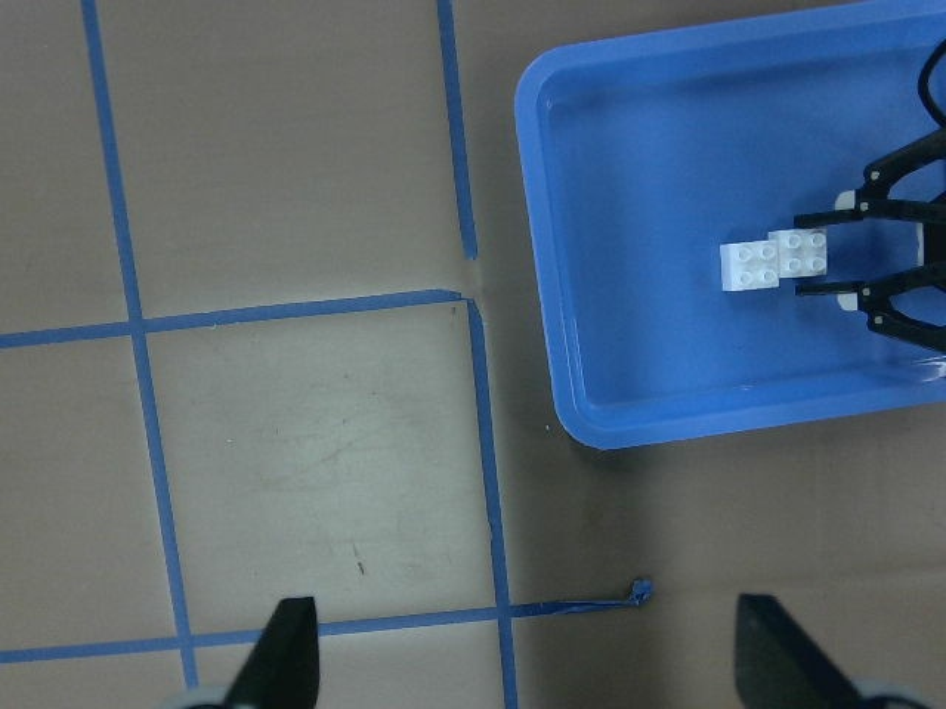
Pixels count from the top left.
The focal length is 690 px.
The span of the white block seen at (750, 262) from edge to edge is 37 millimetres.
